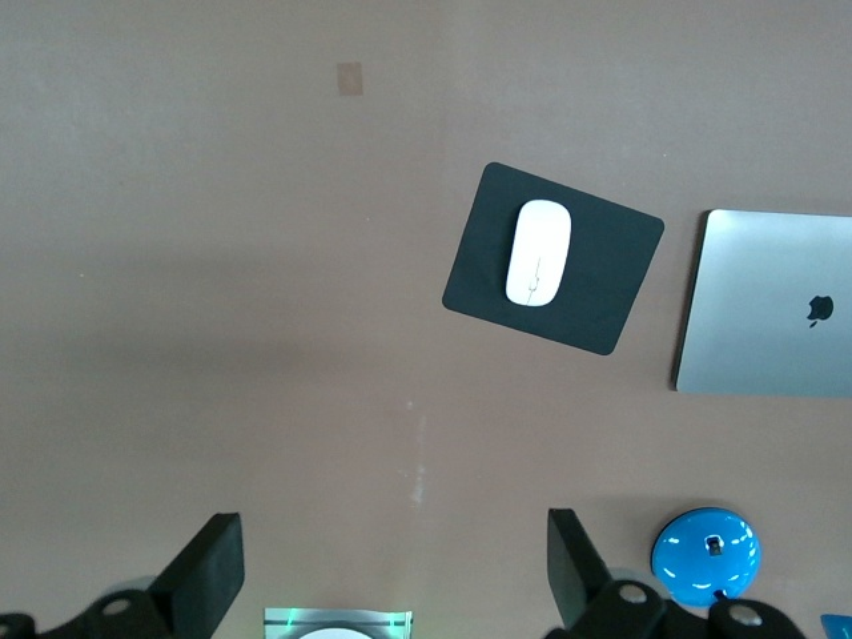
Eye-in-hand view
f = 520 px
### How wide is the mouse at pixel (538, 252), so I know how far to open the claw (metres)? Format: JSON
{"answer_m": 0.059}

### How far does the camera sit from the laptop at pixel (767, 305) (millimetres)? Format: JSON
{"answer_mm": 579}

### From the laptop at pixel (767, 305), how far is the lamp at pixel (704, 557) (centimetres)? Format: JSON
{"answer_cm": 32.5}

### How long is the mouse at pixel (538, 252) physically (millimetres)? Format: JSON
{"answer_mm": 111}

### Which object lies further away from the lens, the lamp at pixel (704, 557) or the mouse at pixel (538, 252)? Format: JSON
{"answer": "lamp"}

